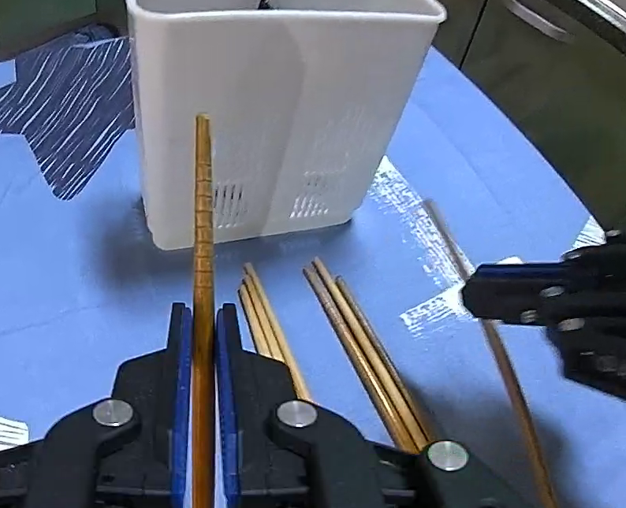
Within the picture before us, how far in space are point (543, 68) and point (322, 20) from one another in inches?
27.32

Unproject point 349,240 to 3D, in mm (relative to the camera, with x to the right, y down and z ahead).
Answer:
(24, -8, 319)

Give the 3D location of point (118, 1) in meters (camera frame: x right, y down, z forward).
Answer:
(-0.634, -0.865, 1.395)

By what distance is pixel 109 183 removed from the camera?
299mm

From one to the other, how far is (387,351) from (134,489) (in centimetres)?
22.4

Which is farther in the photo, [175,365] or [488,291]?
[488,291]

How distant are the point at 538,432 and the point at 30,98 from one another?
0.446m

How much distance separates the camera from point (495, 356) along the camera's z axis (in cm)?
29.3

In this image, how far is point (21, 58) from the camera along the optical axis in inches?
13.83

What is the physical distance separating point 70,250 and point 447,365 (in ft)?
0.778

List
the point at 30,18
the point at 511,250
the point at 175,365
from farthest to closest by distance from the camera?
the point at 30,18 → the point at 511,250 → the point at 175,365

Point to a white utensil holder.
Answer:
(277, 94)

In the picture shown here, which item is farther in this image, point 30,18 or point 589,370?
point 30,18

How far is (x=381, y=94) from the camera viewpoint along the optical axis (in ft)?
0.744

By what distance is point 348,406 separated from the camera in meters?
0.253

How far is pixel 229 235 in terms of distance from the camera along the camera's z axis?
0.937ft

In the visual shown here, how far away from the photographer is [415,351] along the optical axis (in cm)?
28.2

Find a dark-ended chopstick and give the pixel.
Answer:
(202, 236)

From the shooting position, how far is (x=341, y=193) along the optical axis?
0.291 metres
